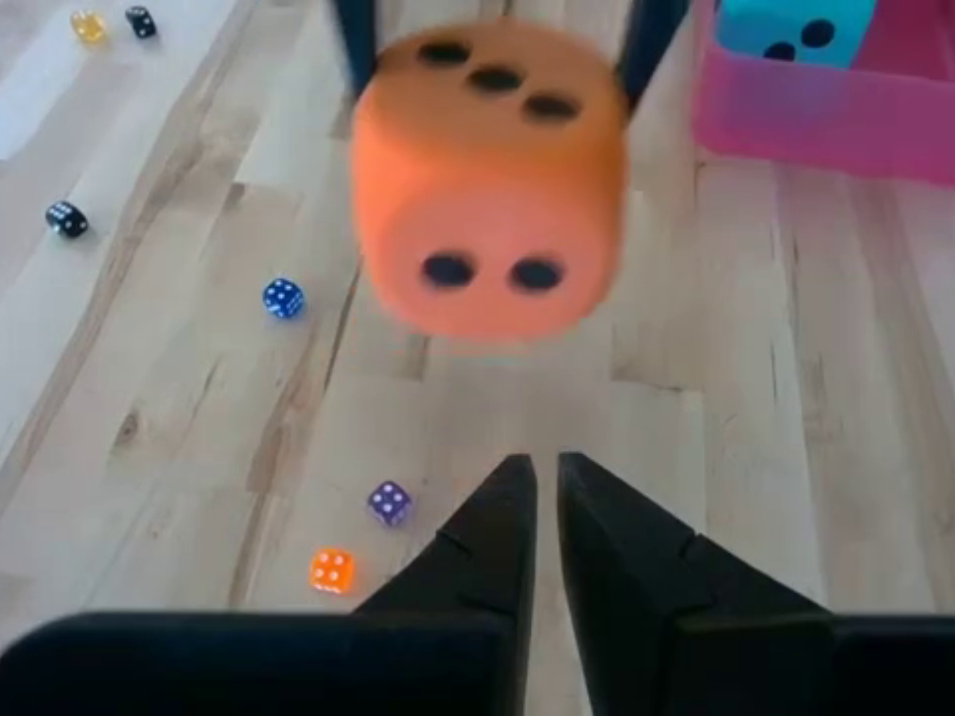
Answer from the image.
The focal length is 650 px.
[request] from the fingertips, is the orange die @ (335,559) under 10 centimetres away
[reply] No.
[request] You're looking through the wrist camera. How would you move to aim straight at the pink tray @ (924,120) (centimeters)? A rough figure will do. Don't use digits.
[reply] Twenty-two centimetres to the right, then six centimetres up.
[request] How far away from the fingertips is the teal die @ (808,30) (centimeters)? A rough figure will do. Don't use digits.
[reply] Thirty-five centimetres.
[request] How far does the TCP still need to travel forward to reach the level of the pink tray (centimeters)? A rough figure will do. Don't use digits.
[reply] Twenty-seven centimetres.
